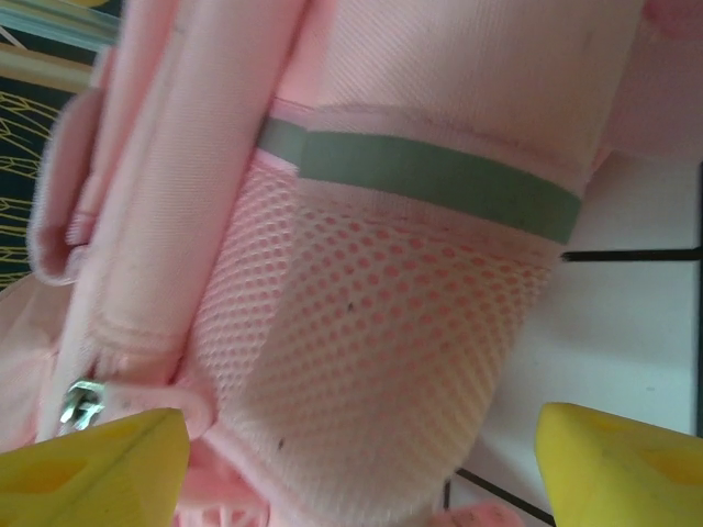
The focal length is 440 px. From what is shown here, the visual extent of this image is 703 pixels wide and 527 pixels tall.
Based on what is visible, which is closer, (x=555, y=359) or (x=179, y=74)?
(x=179, y=74)

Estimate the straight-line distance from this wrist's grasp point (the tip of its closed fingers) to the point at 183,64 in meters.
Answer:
0.097

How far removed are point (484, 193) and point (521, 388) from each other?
0.407 feet

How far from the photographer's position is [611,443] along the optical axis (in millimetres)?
70

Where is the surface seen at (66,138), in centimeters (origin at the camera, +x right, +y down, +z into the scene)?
(-8.9, -4.0, 13.4)

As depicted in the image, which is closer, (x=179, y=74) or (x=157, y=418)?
(x=157, y=418)

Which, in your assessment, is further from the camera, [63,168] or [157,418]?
[63,168]

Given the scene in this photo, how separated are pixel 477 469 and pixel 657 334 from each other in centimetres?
9.9

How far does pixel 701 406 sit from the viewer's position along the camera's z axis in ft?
0.411

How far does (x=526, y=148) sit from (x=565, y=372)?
11.3cm

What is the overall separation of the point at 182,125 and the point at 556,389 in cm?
15.6

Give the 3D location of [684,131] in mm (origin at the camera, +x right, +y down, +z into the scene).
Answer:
(101, -41, 130)

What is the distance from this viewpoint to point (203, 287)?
0.400 ft

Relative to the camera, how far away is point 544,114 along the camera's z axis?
7.8cm

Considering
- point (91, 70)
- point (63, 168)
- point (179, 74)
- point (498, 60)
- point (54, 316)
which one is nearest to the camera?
point (498, 60)

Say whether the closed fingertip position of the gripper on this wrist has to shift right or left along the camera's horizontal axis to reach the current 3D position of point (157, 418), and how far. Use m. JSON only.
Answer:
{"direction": "left", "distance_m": 0.040}

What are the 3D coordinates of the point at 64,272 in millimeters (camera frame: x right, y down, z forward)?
(-89, 1, 134)

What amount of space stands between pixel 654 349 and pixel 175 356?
0.480ft

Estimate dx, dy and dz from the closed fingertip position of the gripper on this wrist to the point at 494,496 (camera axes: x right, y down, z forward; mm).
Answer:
(59, 63, 91)

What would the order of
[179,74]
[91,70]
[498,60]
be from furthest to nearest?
[91,70]
[179,74]
[498,60]

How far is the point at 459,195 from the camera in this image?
0.079 m

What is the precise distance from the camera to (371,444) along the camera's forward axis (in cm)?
8.5

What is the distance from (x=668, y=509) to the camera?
55 mm

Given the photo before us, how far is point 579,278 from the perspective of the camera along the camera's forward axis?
158 millimetres

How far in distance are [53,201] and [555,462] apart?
15.0 centimetres

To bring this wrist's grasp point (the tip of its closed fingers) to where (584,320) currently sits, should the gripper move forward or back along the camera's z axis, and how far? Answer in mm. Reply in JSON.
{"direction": "forward", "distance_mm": 62}

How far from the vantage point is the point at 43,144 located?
59.8cm
